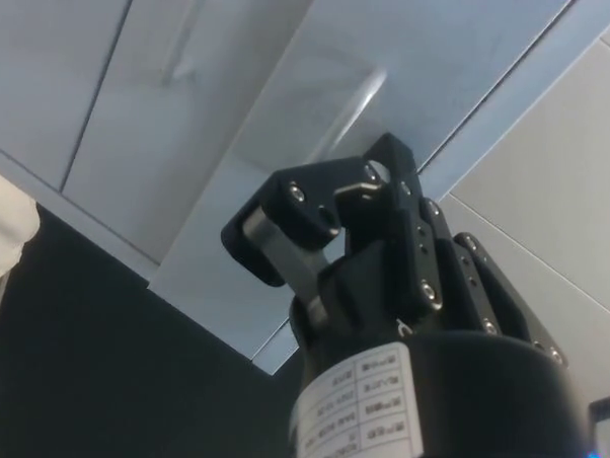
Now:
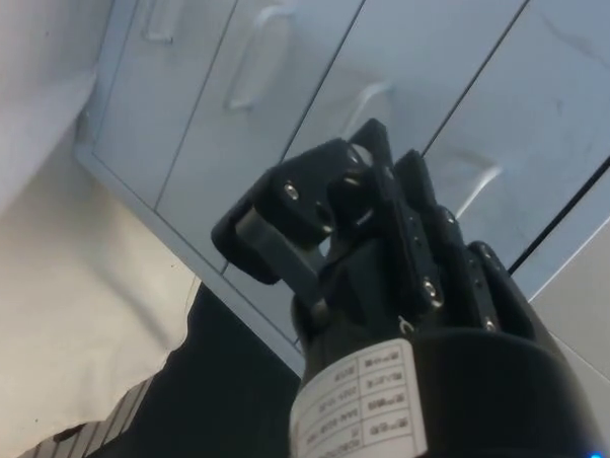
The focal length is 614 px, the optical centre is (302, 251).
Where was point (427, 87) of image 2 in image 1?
out of view
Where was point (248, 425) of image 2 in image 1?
[127, 299]
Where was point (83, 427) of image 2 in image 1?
out of view
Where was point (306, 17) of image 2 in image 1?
out of view
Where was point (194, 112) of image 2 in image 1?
out of view
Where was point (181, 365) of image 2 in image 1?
[40, 252]
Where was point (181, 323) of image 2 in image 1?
[30, 214]
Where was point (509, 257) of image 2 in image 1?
hidden
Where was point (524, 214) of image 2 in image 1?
[418, 129]
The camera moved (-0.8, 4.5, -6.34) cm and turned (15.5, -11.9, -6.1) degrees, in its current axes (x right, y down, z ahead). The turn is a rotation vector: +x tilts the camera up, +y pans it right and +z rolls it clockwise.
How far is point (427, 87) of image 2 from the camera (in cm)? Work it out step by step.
Same point in image 1: out of view, so can't triangulate
Depth ≈ 32.4 cm
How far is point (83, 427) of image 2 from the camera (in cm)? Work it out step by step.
Same point in image 1: out of view, so can't triangulate
Depth ≈ 97.1 cm
